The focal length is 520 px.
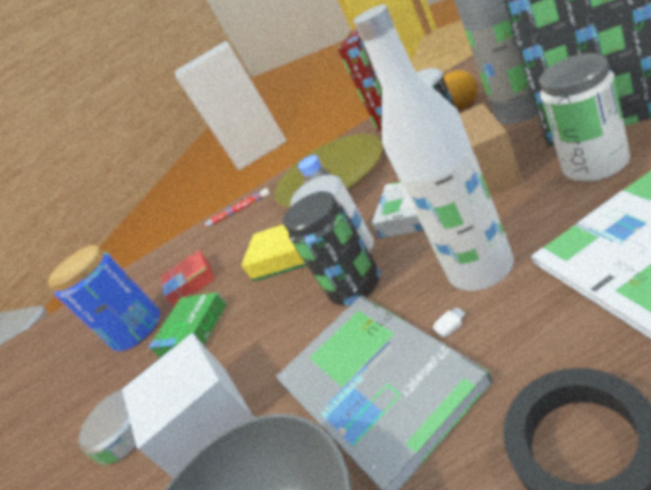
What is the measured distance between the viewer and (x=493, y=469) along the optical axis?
409mm

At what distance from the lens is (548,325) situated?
0.481 metres

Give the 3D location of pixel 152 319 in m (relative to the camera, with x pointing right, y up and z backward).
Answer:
(-0.264, -0.113, -0.813)

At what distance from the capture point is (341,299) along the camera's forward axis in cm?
62.8

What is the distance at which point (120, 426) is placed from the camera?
2.030 ft

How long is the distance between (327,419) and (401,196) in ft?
1.084

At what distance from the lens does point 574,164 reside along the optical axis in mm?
588

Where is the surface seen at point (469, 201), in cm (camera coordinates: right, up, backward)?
(13.9, 4.2, -49.4)

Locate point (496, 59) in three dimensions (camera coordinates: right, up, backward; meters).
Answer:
(0.243, 0.263, -0.713)

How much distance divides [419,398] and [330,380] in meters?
0.105

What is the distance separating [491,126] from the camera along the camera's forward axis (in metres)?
0.637

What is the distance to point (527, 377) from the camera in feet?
1.485

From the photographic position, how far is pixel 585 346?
17.60 inches

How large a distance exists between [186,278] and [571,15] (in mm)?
649

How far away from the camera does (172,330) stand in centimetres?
73.9
